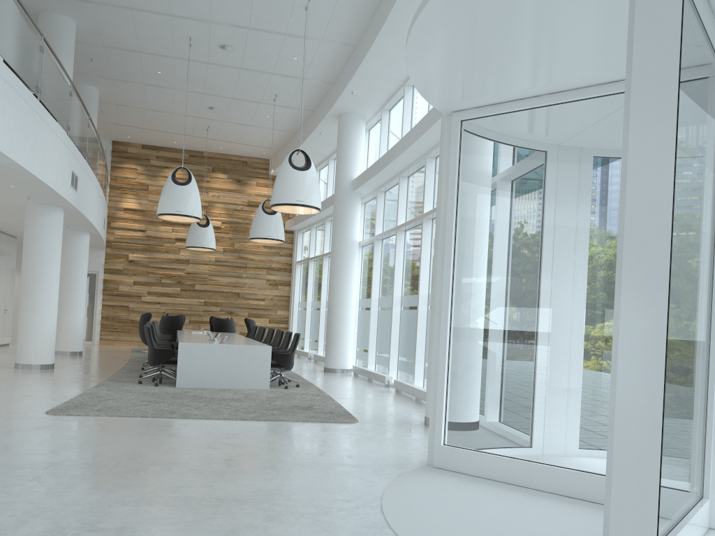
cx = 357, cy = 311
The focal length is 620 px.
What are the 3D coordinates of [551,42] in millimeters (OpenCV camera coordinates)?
(1267, -1752, 4035)

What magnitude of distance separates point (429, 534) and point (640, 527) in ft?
4.94

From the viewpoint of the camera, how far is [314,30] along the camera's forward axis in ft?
38.5

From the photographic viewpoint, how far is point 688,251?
2.37m

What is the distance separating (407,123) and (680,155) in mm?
10606

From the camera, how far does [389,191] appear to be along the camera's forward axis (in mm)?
13730

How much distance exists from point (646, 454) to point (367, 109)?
13080 millimetres

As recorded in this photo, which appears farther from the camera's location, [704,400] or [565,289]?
[565,289]

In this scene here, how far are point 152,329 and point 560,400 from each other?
28.6 feet

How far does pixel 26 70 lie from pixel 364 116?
26.1 feet

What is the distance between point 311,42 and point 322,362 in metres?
8.77

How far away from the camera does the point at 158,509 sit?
3856 millimetres

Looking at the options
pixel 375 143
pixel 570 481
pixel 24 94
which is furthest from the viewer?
pixel 375 143

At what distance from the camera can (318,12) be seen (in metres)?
11.1

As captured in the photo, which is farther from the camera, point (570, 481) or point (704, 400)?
point (570, 481)

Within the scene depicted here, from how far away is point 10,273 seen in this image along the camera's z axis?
17413 mm

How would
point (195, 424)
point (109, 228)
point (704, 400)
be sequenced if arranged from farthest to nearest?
point (109, 228) > point (195, 424) > point (704, 400)

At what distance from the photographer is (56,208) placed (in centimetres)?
1170

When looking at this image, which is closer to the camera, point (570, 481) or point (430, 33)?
point (430, 33)

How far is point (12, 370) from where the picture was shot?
11.2 m

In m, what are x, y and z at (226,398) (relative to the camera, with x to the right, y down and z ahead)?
(-1.91, 1.27, 9.02)

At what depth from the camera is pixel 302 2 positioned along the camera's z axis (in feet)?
35.2

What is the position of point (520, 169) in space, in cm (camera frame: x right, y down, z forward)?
(133, -115, 507)
